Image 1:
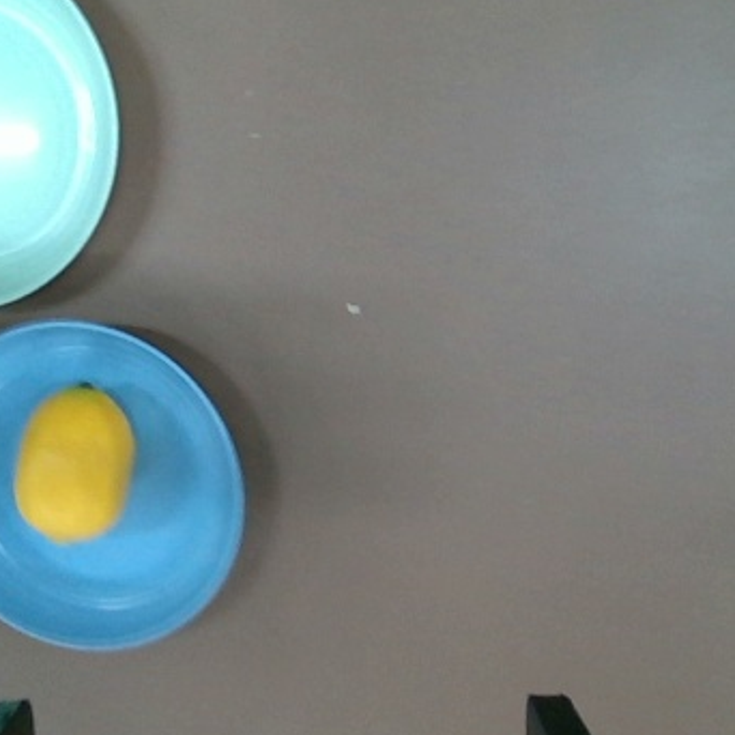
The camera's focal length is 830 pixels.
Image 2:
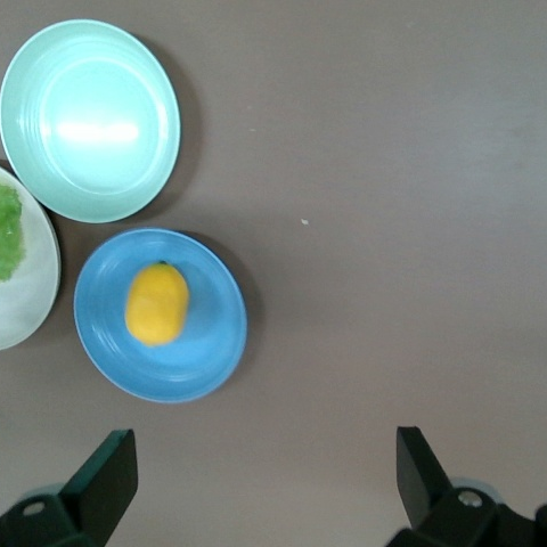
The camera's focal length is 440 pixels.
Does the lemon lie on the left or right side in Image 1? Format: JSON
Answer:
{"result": "left"}
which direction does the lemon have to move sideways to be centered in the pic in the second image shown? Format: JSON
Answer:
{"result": "right"}
